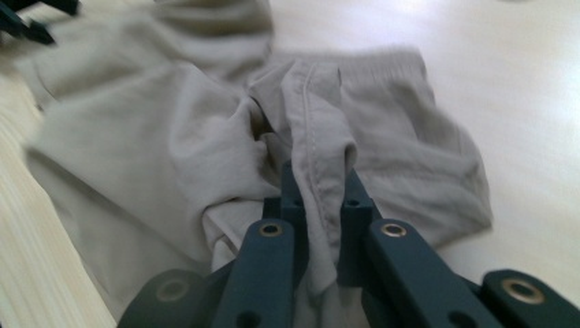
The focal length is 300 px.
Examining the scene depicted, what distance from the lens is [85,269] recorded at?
0.188 meters

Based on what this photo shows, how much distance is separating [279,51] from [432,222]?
0.224 meters

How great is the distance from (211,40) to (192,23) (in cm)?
2.1

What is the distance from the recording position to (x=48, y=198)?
226mm

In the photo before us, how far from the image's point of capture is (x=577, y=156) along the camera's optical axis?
20.0 cm

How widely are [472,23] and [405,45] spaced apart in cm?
7.6

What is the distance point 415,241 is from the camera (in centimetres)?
6.8

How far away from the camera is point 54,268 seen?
0.634ft

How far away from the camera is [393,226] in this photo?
0.074 meters

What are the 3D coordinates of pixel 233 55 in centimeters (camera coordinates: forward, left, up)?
(26.3, 5.0, 9.6)

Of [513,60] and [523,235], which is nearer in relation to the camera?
[523,235]

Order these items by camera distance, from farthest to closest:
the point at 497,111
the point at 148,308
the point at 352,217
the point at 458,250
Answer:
the point at 497,111
the point at 458,250
the point at 352,217
the point at 148,308

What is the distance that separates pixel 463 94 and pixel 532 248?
130 mm

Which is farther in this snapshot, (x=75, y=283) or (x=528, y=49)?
(x=528, y=49)

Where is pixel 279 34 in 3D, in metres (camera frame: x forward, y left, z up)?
(0.328, 0.011, 0.143)

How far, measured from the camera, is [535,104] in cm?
23.0

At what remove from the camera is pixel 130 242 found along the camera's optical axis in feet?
0.601

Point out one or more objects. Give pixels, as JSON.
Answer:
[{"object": "cloth", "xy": [315, 137]}]
